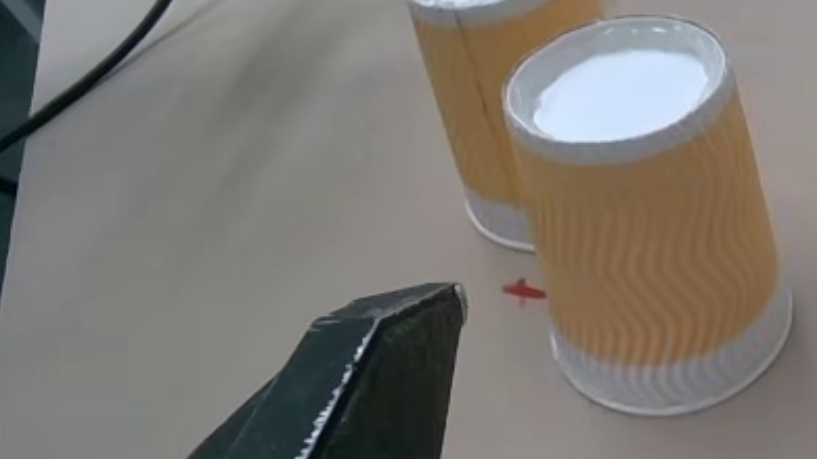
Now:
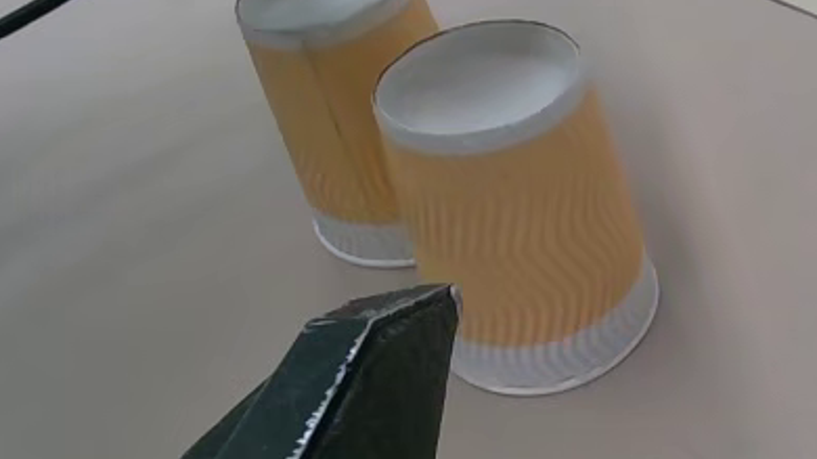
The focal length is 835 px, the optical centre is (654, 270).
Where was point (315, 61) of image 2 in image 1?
[469, 41]
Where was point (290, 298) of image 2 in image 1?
[428, 268]
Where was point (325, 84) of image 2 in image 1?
[477, 65]
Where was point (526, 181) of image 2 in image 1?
[646, 199]
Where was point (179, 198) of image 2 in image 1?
[353, 151]
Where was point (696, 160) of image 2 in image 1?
out of view
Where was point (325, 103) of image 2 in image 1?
[476, 83]
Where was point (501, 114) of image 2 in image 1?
[627, 125]
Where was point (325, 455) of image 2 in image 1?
on the gripper
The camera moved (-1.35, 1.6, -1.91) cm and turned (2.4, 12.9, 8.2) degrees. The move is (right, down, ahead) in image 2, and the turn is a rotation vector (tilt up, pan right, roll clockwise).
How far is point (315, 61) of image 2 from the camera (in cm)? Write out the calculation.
Same point in image 1: (469, 41)
Lens distortion: small
Corrected for the turn = (469, 41) rotated by (-2.4, -12.9, -8.2) degrees = (230, 105)
Shift in x = 230 - 315 = -85 px
Pixels from centre = 230 - 654 = -424 px
Depth = (focal length * move right - pixels from centre * move ahead) / shift = (835 * (-1.35) - (-424) * (-1.91)) / (-85) = (-1127.25 - 809.84) / (-85) = -1937.09 / (-85) = 22.8 cm
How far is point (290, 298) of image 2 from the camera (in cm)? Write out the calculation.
Same point in image 1: (428, 268)
Lens distortion: small
Corrected for the turn = (428, 268) rotated by (-2.4, -12.9, -8.2) degrees = (214, 354)
Shift in x = 214 - 290 = -76 px
Pixels from centre = 214 - 654 = -440 px
Depth = (focal length * move right - pixels from centre * move ahead) / shift = (835 * (-1.35) - (-440) * (-1.91)) / (-76) = (-1127.25 - 840.4) / (-76) = -1967.65 / (-76) = 25.9 cm
